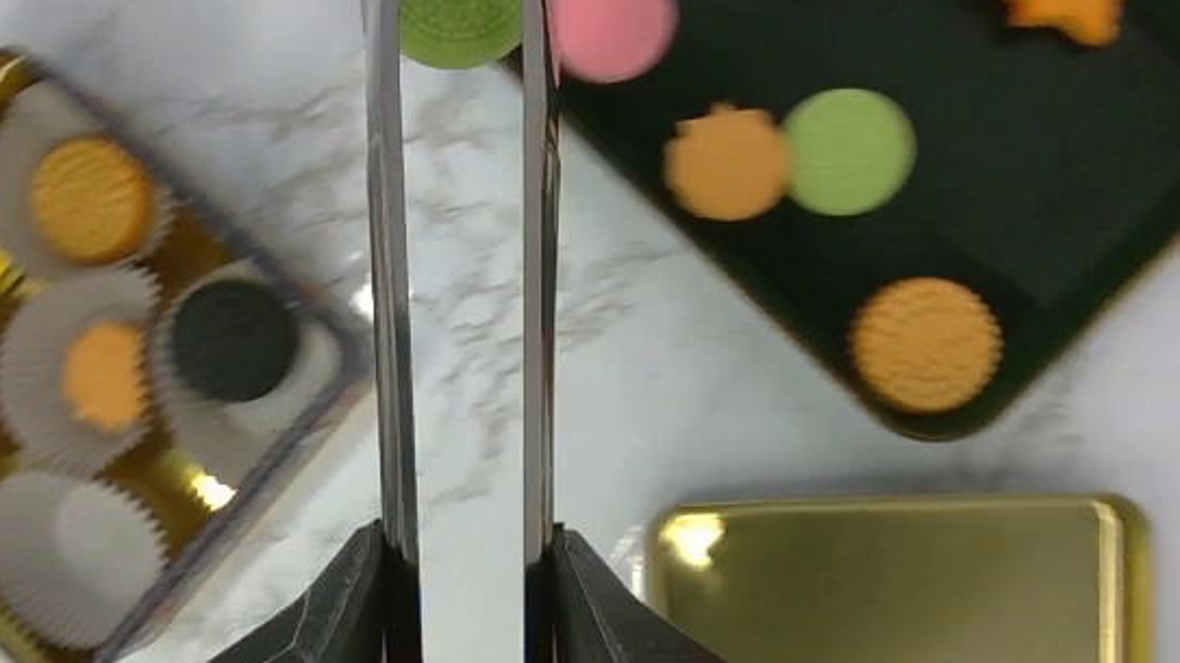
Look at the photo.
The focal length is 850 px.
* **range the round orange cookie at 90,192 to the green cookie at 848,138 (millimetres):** 285
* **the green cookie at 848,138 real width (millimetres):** 43
